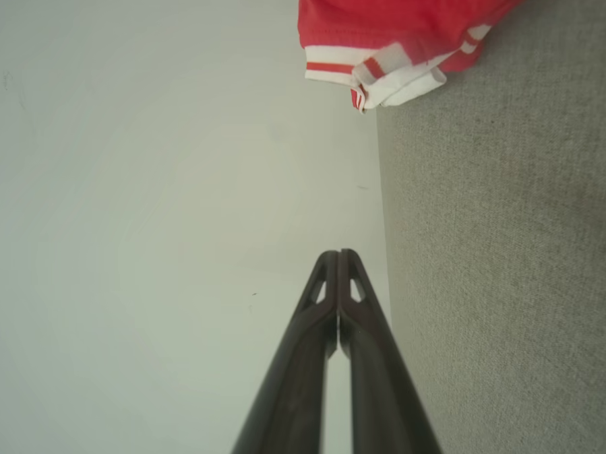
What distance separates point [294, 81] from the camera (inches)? about 19.3 in
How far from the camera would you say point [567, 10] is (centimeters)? about 10.9 cm
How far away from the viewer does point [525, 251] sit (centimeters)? about 15.6 cm
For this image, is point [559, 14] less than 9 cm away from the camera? no
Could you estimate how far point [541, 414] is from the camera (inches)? about 6.3 in
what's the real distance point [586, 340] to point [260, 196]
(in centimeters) about 46.8 cm
